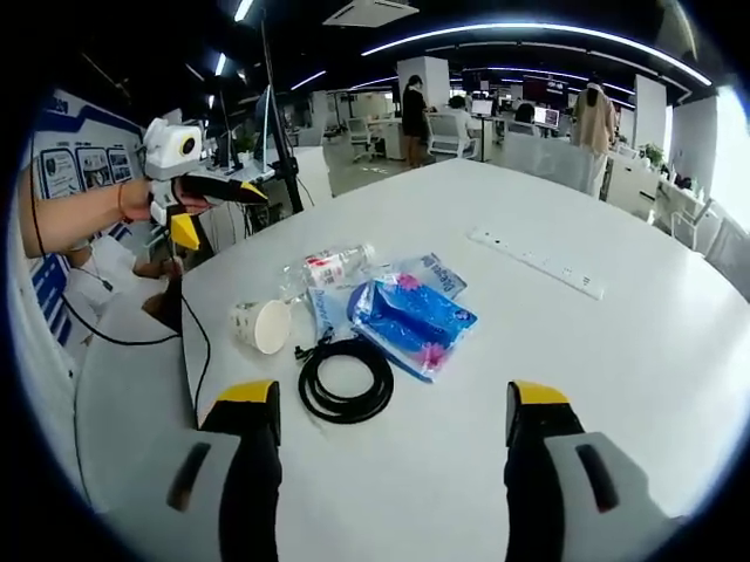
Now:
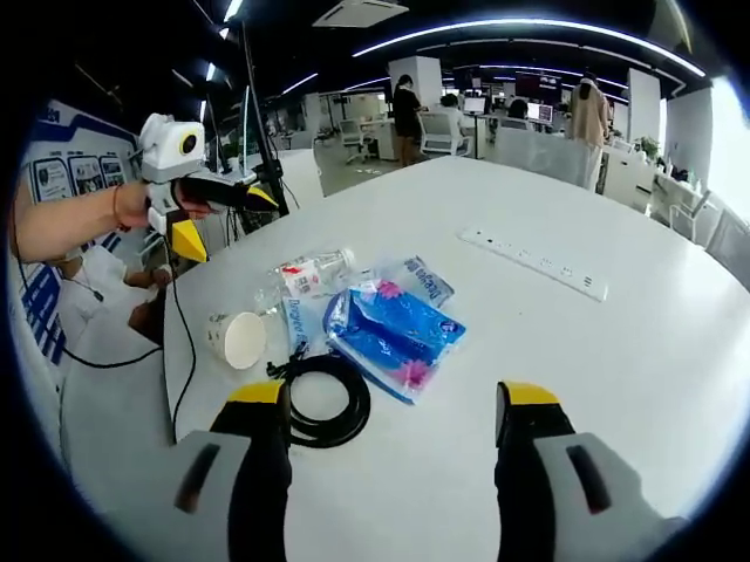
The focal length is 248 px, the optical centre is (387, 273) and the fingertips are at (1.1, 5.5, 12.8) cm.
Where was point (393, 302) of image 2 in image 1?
[412, 293]
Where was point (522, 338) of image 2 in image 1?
[526, 329]
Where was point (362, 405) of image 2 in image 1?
[386, 385]
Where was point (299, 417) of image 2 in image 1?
[326, 395]
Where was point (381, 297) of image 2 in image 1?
[401, 289]
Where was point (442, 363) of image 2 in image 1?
[458, 346]
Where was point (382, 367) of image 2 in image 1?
[404, 350]
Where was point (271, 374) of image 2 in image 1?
[299, 357]
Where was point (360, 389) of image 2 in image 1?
[383, 371]
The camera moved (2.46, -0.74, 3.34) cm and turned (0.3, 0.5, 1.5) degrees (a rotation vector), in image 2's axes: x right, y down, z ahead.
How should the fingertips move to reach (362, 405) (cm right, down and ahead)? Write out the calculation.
Same point in image 1: (386, 385)
Lens distortion: too large to triangulate
Depth ≈ 21.8 cm
Right of the camera ≈ -2.4 cm
Down from the camera ≈ 13.0 cm
Offset = (right, down, depth) − fingertips = (-2.4, 13.0, 21.8) − (1.1, 5.5, 12.8) = (-3.5, 7.5, 9.0) cm
Between the fingers? no
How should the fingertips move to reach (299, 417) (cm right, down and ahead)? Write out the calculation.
Same point in image 1: (326, 395)
Lens distortion: too large to triangulate
Depth ≈ 20.7 cm
Right of the camera ≈ -8.8 cm
Down from the camera ≈ 14.5 cm
Offset = (right, down, depth) − fingertips = (-8.8, 14.5, 20.7) − (1.1, 5.5, 12.8) = (-9.9, 9.0, 7.9) cm
Between the fingers? no
